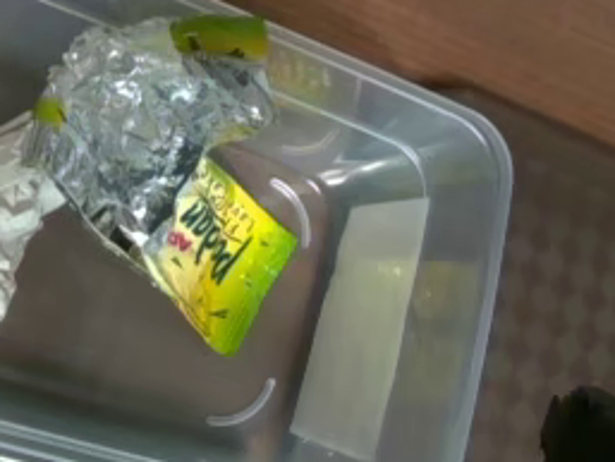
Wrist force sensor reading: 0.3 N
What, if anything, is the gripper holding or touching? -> The gripper does not appear to be holding or touching anything.
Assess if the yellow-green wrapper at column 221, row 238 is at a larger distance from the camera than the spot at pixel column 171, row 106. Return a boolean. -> True
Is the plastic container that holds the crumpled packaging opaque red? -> No, it is clear and translucent.
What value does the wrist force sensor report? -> The wrist force sensor reports 0.3 N.
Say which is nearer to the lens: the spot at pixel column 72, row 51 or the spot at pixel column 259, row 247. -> spot at pixel column 72, row 51
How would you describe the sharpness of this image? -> Somewhat soft and low in resolution.
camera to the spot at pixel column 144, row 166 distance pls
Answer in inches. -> 9
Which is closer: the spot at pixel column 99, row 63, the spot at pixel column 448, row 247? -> spot at pixel column 99, row 63
